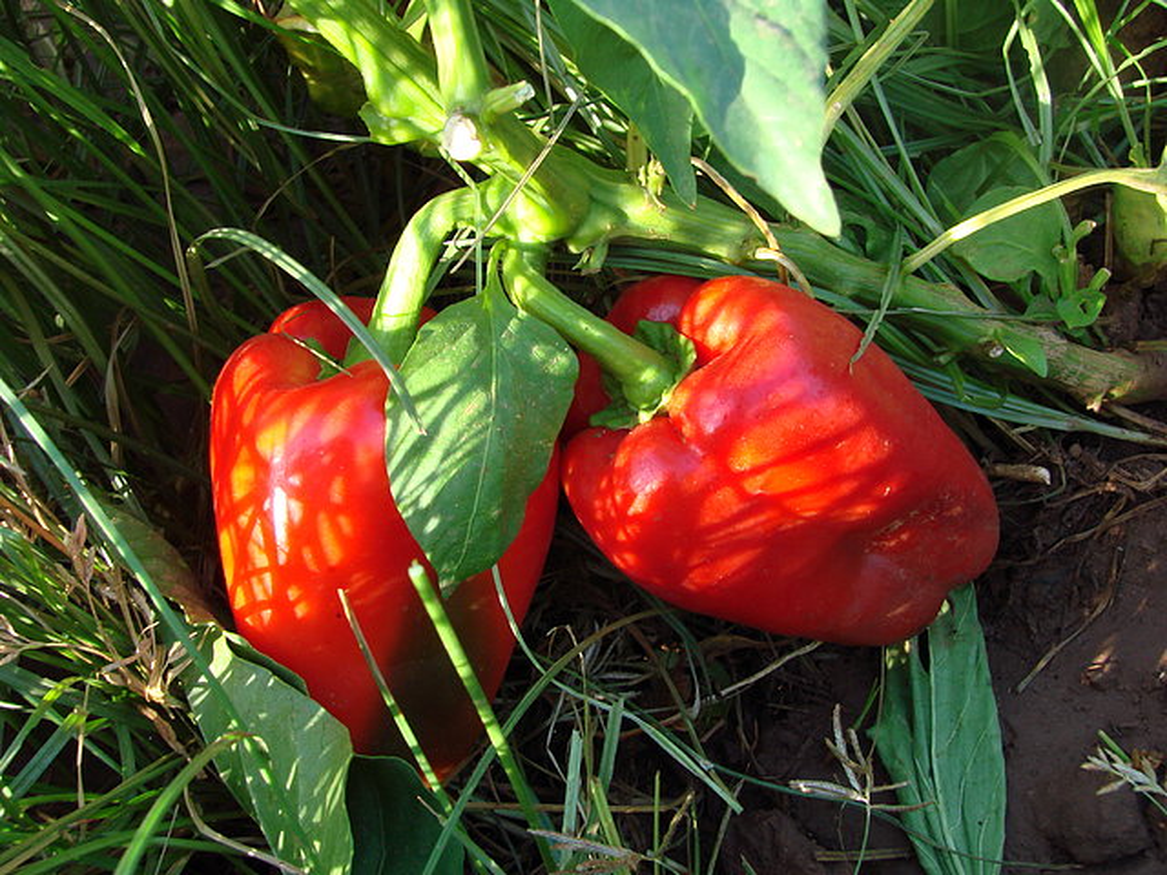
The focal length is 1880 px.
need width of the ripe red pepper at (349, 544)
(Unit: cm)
It measures about 8.3 centimetres.
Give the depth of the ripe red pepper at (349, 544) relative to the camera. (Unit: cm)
About 43.1 centimetres.
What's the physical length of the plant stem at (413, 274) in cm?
Approximately 4.8 centimetres.
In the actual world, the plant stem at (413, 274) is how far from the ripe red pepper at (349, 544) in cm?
Best guess: 6.5 centimetres.
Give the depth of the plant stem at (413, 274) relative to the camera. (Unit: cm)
Approximately 44.0 centimetres.
